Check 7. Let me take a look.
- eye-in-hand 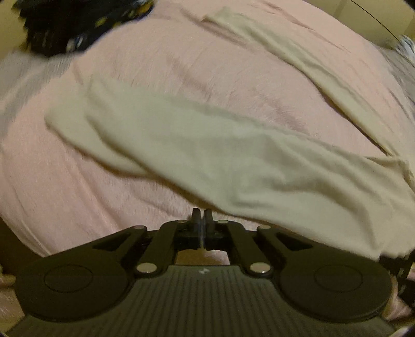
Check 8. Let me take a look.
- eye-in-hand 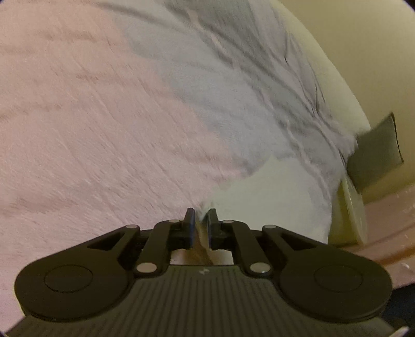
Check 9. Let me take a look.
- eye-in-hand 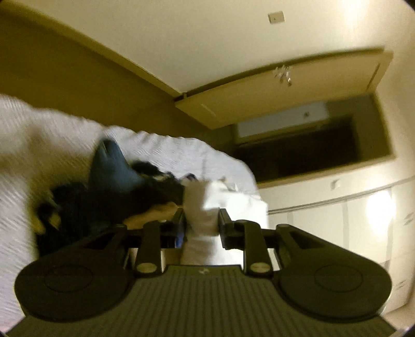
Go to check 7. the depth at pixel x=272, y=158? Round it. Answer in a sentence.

Its depth is about 22 centimeters.

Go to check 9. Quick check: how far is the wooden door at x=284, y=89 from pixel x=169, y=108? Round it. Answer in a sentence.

My estimate is 101 centimeters.

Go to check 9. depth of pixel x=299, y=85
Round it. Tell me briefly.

Around 141 centimeters.

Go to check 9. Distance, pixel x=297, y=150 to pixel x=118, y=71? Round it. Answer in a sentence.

It's about 243 centimeters.

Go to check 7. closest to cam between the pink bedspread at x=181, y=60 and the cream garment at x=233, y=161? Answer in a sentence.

I'd say the cream garment.

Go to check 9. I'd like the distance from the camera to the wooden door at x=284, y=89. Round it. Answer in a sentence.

It's 146 centimeters away.

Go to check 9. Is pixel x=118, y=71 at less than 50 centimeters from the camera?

No.

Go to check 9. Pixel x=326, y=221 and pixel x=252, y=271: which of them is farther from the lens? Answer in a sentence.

It's pixel x=326, y=221.

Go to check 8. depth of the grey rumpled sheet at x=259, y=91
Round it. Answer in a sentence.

I'd say 42 centimeters.

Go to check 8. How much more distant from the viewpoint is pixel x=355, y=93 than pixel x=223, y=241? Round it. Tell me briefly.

Looks like 62 centimeters.

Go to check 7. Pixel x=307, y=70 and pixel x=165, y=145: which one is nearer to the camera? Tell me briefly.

Closer: pixel x=165, y=145

